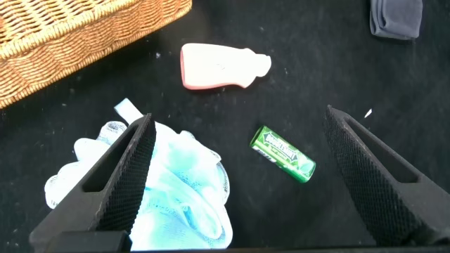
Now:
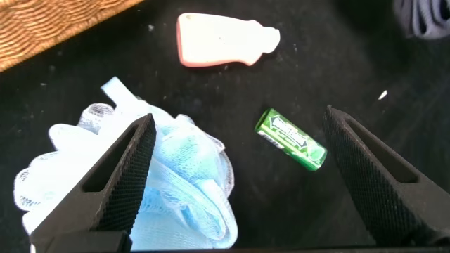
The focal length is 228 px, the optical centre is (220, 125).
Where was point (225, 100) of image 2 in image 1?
[223, 119]
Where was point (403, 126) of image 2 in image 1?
[388, 142]
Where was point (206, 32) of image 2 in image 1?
[206, 60]
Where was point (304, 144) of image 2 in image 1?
[295, 158]
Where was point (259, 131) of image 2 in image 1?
[254, 146]
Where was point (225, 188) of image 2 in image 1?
[222, 195]
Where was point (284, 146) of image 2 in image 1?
[276, 160]
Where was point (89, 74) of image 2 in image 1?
[103, 96]
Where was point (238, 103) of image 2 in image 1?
[235, 121]
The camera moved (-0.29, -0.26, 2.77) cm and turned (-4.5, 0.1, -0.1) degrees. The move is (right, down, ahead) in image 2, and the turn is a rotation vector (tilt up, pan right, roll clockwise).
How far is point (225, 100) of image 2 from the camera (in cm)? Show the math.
Same point in image 1: (223, 119)
Lens distortion: small
Without the rotation = (223, 119) rotated by (4.5, -0.1, 0.1) degrees = (223, 101)
Shift in x = 223 - 225 = -2 px, too small to triangulate
Estimated depth ≈ 24.7 cm
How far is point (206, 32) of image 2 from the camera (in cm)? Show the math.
Same point in image 1: (206, 60)
Lens distortion: small
Without the rotation = (206, 60) rotated by (4.5, -0.1, 0.1) degrees = (205, 40)
Shift in y = 40 - 32 = 8 px, too small to triangulate
Estimated depth ≈ 22.5 cm
